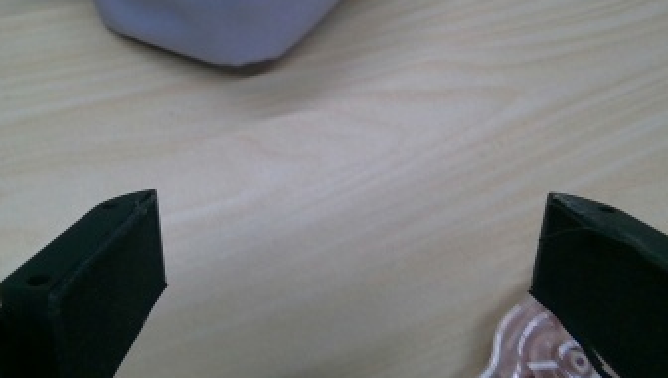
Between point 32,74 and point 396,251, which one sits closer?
point 396,251

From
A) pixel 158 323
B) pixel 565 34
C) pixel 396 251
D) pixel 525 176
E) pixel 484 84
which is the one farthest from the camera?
pixel 565 34

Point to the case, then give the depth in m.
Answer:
(221, 4), 0.152 m

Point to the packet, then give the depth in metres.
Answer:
(535, 377), 0.137 metres

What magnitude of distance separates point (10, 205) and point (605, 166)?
0.229 meters

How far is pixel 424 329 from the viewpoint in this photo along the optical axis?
5.53 inches

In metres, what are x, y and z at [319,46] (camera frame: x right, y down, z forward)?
(-0.007, -0.066, 0.200)

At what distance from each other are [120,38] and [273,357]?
15.6 cm

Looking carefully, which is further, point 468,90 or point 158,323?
point 468,90

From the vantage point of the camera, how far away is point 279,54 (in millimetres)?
179

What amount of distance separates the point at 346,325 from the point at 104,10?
0.538ft

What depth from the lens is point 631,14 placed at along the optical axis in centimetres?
23.2

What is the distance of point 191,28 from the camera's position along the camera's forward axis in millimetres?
162

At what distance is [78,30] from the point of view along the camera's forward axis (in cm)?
19.1

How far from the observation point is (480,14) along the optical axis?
0.221 metres

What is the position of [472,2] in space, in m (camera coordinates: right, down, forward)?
(0.071, -0.096, 0.225)

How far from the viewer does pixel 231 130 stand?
0.564 ft

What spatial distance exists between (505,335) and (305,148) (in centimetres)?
9.7

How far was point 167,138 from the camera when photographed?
16.7 cm
